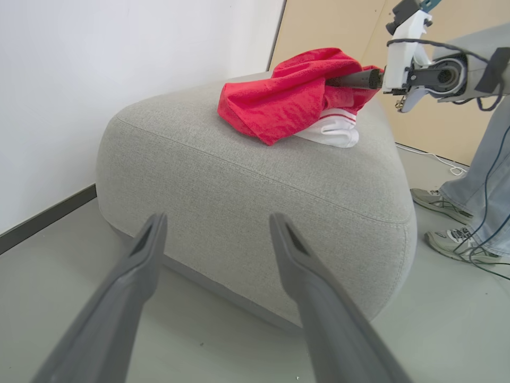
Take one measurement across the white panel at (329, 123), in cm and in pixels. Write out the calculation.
Actual span ≈ 5.5 cm
Edge pixels: (325, 144), (333, 108)
Apparent span = sqrt((333 - 325)^2 + (144 - 108)^2) = 37 px
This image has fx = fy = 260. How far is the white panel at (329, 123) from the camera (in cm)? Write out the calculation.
Distance = focal length * actual span / apparent span = 260 * 5.5 / 37 = 38.6 cm
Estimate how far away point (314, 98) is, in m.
0.358
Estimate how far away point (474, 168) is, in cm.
88.5
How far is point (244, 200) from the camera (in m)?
0.364
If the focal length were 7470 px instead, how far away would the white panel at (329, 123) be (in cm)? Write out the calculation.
Distance = focal length * actual span / apparent span = 7470 * 5.5 / 37 = 1110.4 cm
